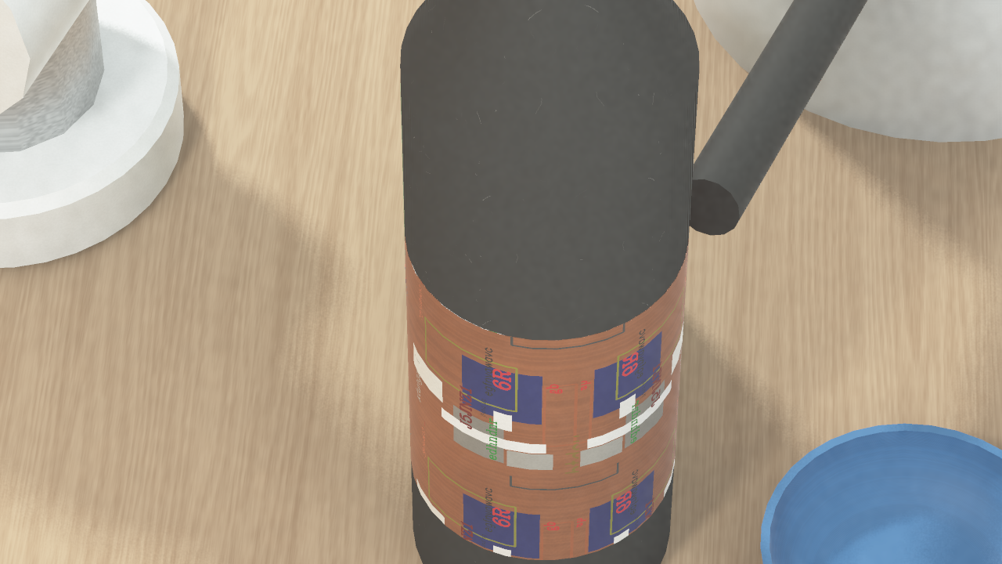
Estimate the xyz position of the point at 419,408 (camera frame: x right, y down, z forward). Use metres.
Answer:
(-0.026, 0.041, 1.190)

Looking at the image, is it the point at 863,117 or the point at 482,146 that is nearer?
the point at 482,146

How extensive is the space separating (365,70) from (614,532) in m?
0.266

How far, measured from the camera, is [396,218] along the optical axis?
1.355m

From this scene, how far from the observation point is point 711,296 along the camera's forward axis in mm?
1332

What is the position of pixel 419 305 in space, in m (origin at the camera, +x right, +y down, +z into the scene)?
(-0.025, 0.007, 1.146)

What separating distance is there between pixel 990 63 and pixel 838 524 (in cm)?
19.3

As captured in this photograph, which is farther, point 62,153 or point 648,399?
point 62,153

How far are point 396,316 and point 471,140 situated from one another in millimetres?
269

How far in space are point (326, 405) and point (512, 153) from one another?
0.261m

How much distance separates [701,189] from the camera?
46.37 inches

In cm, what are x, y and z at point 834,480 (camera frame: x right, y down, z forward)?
(11.3, 6.7, 126.2)

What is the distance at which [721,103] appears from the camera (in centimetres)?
139.2

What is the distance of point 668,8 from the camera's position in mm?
1078

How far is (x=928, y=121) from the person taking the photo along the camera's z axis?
1.371 meters

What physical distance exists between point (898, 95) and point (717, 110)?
70mm

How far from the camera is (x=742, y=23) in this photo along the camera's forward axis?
138.5cm

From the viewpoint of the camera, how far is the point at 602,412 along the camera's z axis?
3.789 feet

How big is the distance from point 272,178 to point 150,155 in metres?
0.052

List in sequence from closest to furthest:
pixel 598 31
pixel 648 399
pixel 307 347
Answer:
pixel 598 31 < pixel 648 399 < pixel 307 347

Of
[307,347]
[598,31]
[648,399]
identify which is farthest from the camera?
[307,347]

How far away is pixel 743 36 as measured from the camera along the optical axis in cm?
139.0
